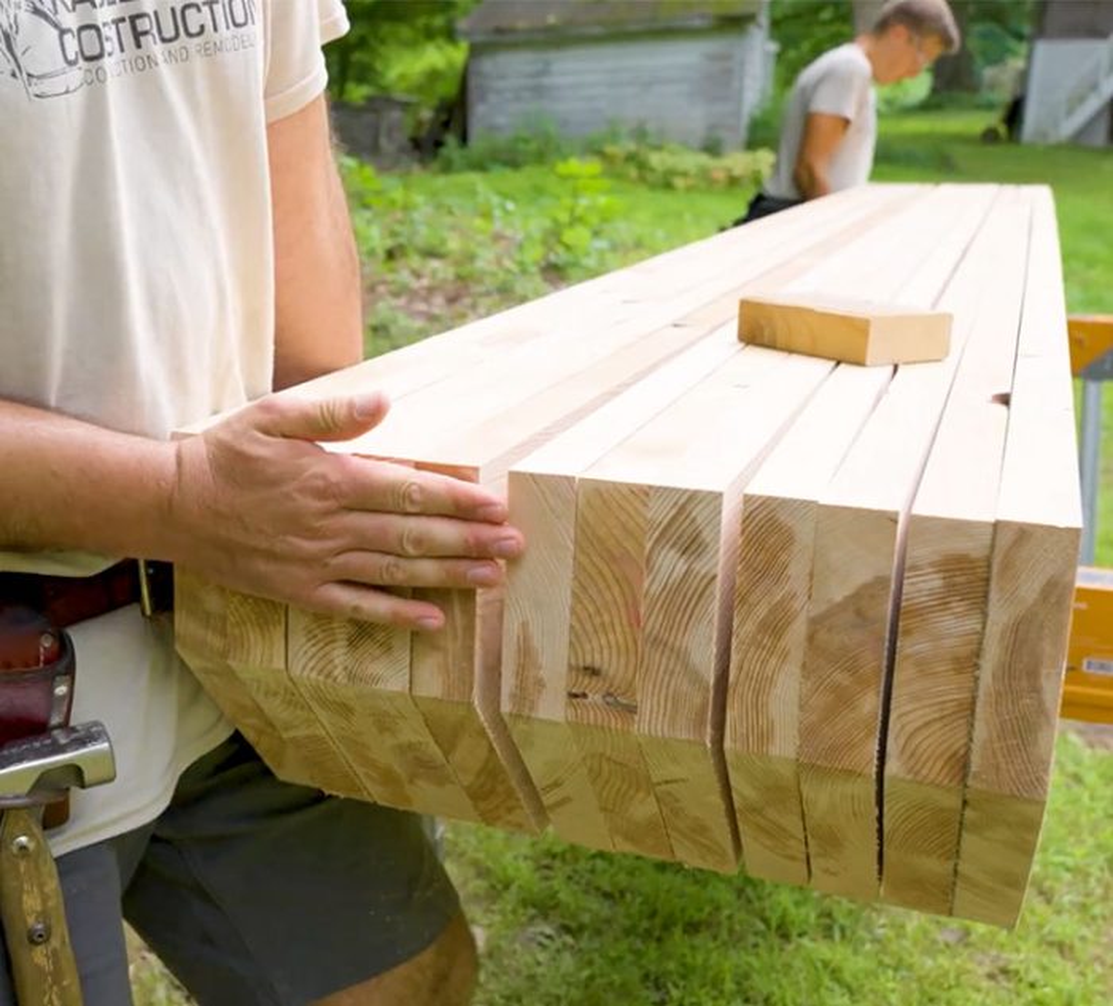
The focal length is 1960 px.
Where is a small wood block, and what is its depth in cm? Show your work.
Pixel: (845, 329)
Opposite edges: (738, 318), (950, 339)
Size in pixels = sqrt((950 - 738)**2 + (339 - 318)**2) = 213 px
Real size ~ 14.6 cm
Distance from the camera = focal length * real size / size in pixels = 1960 * 14.6 / 213 = 134.3 cm
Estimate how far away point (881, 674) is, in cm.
104.3
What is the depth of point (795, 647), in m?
1.053
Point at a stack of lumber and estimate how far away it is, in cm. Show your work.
Pixel: (724, 568)
Opposite edges: (247, 733), (1067, 447)
Size in pixels = sqrt((1067 - 247)**2 + (733 - 447)**2) = 868 px
Real size ~ 49.6 cm
Distance from the camera = focal length * real size / size in pixels = 1960 * 49.6 / 868 = 112.0 cm
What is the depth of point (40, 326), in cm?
117.6
